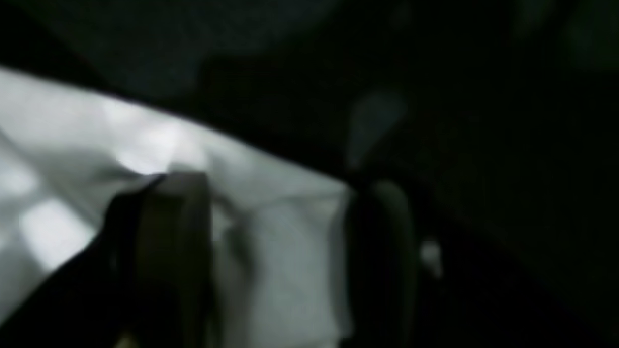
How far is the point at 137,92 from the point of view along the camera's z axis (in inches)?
4.48

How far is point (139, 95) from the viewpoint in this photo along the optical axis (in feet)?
0.373

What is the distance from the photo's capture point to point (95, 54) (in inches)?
4.49

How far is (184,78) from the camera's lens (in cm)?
11.4
